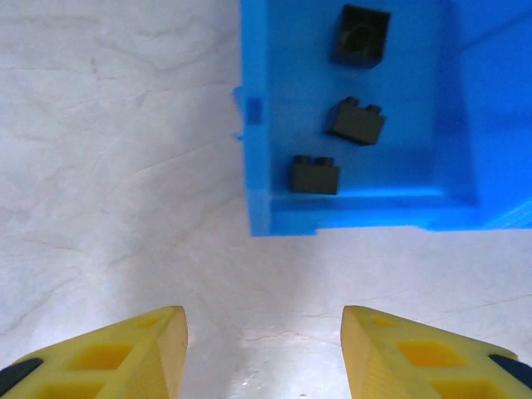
<question>how much further forward from the jaw tips to the blue bin near (447, 166)
Measure in mm. Digits only.</question>
<answer>150</answer>
<question>up or down, tool frame, gripper line to the black lego cube near (361, 39), how far
Measure in mm.</question>
<answer>74 up</answer>
<question>please estimate depth for the black lego cube near (361, 39)
Measure in mm. Digits only.</question>
<answer>216</answer>
<question>Work out how far left or right the blue bin near (447, 166) is from the claw. Measure in mm.</question>
<answer>133 to the right</answer>
